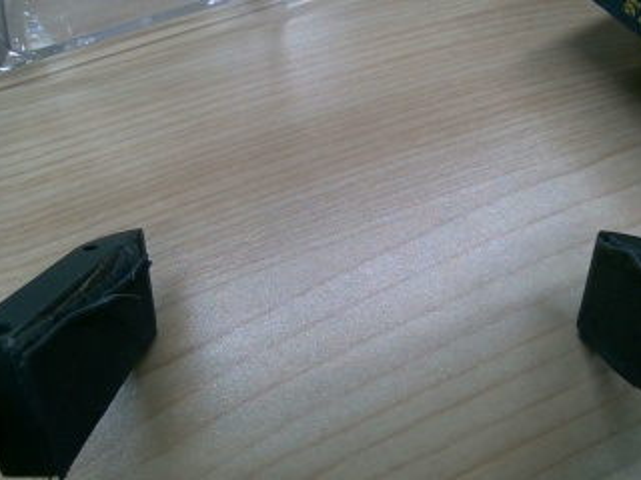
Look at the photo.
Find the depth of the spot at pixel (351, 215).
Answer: 4.2 inches
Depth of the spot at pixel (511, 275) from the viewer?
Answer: 3.9 inches
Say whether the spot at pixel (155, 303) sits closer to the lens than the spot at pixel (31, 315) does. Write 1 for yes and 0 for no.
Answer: 0
